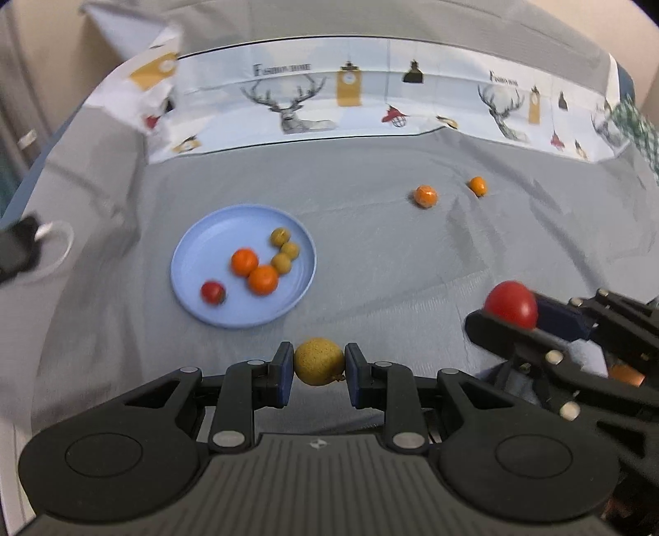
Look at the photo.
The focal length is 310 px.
Operator: If someone who confuses left with right were asked to point at the object on the left here, which would they point at, the orange fruit at column 264, row 280 or the red tomato at column 509, row 300? Answer in JSON.
Robot: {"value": "the red tomato"}
Operator: Sweeping your gaze from the left side of the picture, which of the orange fruit at column 264, row 280 or the red tomato at column 509, row 300 would you notice earlier? Answer in JSON.
Robot: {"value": "the orange fruit"}
Operator: From the viewpoint of someone looking out from the camera, is the round blue plate at column 202, row 255 on their right or left? Answer in JSON.
Robot: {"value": "left"}
Operator: A list sorted from nearest to farthest from the camera puts the orange fruit at column 264, row 280 before the red tomato at column 509, row 300. Is that order wrong or correct? Answer in JSON.
Robot: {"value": "wrong"}
